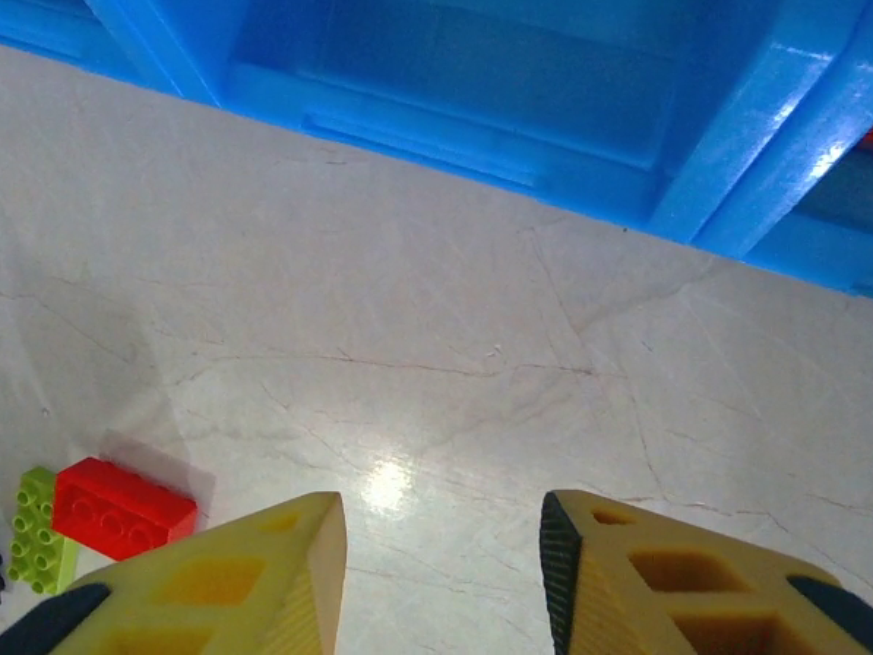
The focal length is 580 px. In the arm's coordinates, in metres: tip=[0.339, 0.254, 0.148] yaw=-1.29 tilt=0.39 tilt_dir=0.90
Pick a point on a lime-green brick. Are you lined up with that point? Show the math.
Lime-green brick: pixel (43, 559)
Going straight down, the gripper lands at: (521, 347)
Gap right in the image ≈ -0.247 m
Gap up in the image ≈ -0.122 m
Image right, in the arm's axes = (cos(yaw), sin(yaw)) = (cos(-1.29), sin(-1.29)) = (0.277, -0.961)
Image up, in the arm's axes = (-sin(yaw), cos(yaw)) = (0.961, 0.277)
Move = gap right × image right + gap up × image up = -0.247 × (0.277, -0.961) + (-0.122) × (0.961, 0.277) = (-0.186, 0.204) m
New position = tip + move = (0.339, 0.254) + (-0.186, 0.204) = (0.153, 0.458) m
Distance to move = √((-0.186)² + 0.204²) = 0.276 m
Lined up (within 0.02 m)? 0.276 ≥ 0.02, so no
